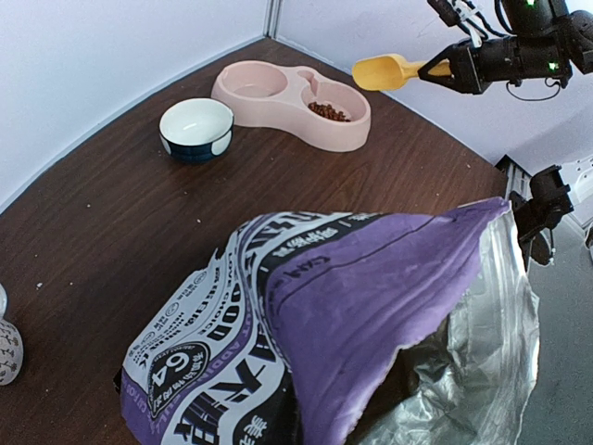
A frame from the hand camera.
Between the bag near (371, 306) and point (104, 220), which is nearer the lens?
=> The bag near (371, 306)
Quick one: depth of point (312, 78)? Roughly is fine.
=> 559 millimetres
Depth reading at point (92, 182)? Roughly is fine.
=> 408 millimetres
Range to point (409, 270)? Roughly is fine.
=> 100 millimetres
